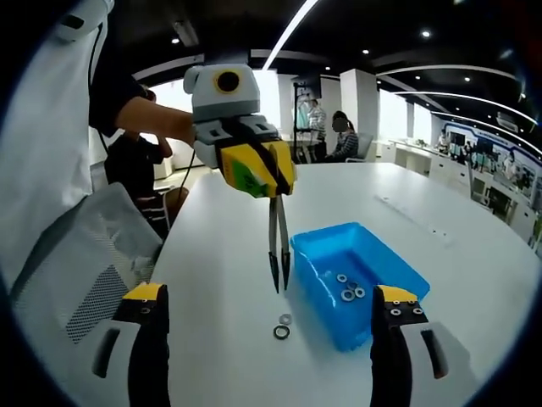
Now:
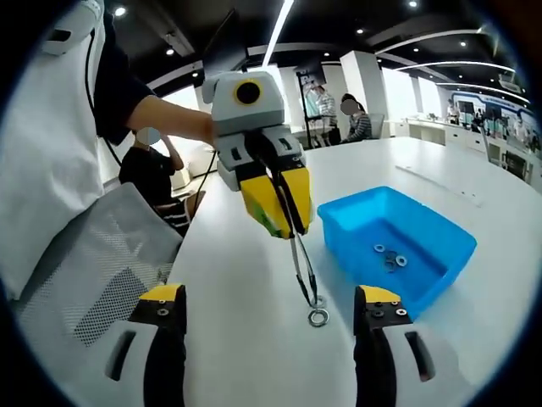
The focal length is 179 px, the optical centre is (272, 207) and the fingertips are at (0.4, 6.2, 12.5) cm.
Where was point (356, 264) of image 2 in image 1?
[319, 291]
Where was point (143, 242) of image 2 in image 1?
[127, 241]
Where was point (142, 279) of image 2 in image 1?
[125, 280]
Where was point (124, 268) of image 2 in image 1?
[108, 268]
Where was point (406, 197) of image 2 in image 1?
[373, 236]
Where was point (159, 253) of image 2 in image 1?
[141, 254]
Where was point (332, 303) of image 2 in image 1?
[294, 322]
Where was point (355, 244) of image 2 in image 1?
[320, 273]
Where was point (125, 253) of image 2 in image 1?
[110, 252]
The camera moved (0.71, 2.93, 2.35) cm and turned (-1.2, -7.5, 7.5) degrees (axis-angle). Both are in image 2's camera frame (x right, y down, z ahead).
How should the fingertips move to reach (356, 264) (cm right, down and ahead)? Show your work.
Same point in image 1: (319, 291)
Lens distortion: too large to triangulate
Estimated depth: about 14.7 cm
Right of the camera: about 7.8 cm
Down from the camera: about 5.3 cm
From the fingertips = (right, down, depth) - fingertips = (7.8, 5.3, 14.7) - (0.4, 6.2, 12.5) = (7.4, -0.9, 2.2) cm
Would closing now pinch that exact spot? no
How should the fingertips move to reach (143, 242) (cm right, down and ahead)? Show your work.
Same point in image 1: (127, 241)
Lens distortion: too large to triangulate
Estimated depth: about 24.5 cm
Right of the camera: about -22.1 cm
Down from the camera: about 6.0 cm
From the fingertips = (right, down, depth) - fingertips = (-22.1, 6.0, 24.5) - (0.4, 6.2, 12.5) = (-22.5, -0.2, 12.0) cm
Would closing now pinch that exact spot? no
